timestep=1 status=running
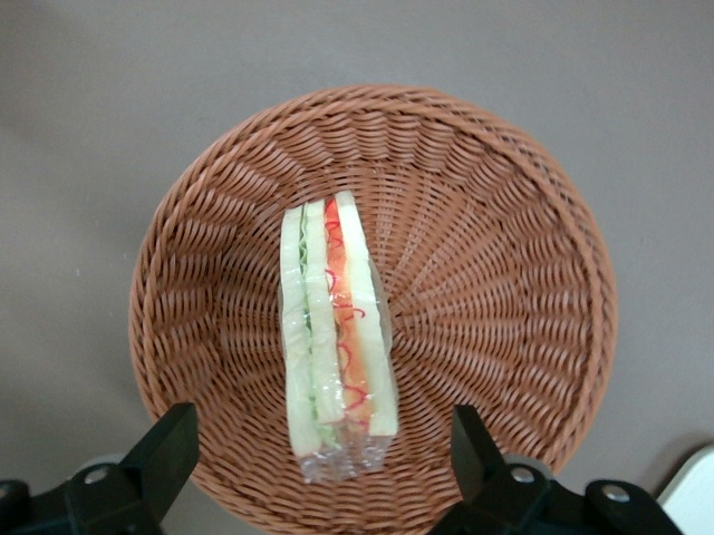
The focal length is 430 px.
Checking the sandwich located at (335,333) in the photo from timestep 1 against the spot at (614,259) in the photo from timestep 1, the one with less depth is the sandwich located at (335,333) in the photo from timestep 1.
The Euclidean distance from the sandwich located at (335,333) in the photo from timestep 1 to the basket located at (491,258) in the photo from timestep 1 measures 13.7 cm.
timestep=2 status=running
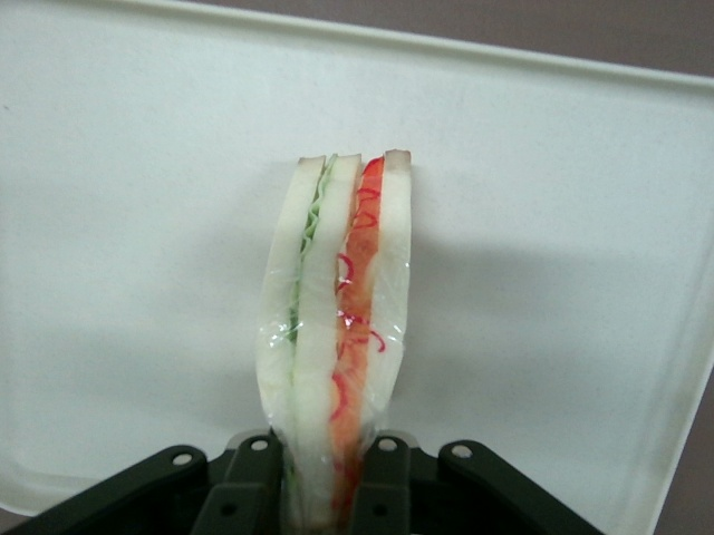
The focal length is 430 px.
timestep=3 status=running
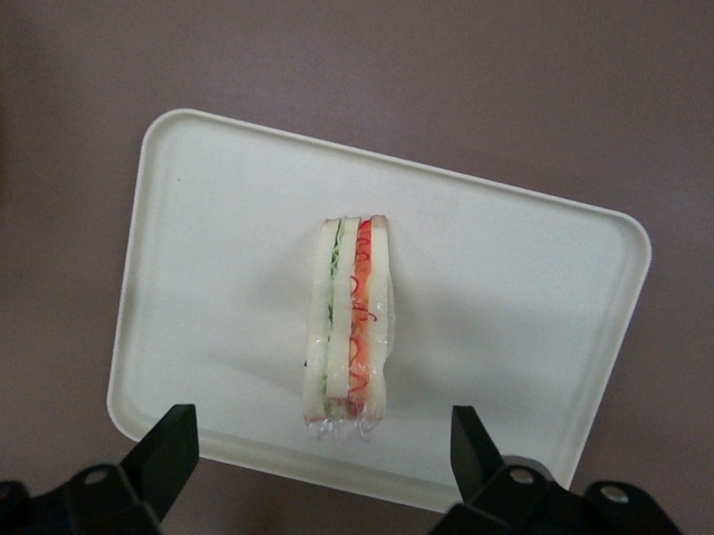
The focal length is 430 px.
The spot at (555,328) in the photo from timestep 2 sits 22.2 cm from the camera.
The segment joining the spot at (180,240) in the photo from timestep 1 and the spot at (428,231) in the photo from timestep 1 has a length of 15.9 cm.
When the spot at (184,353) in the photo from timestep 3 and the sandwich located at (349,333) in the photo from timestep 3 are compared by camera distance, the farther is the spot at (184,353) in the photo from timestep 3.
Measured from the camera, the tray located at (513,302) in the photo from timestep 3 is 33.1 cm away.
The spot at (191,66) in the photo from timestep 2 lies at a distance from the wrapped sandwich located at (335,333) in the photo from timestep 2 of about 14.6 cm.
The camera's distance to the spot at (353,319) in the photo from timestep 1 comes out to 21.6 cm.
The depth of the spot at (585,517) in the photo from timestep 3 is 9.6 cm.
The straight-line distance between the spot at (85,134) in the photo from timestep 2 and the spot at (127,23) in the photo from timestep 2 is 5.3 cm.
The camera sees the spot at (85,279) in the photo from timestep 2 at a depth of 21.7 cm.
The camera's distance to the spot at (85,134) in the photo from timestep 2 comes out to 20.0 cm.
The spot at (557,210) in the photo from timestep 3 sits 31.8 cm from the camera.
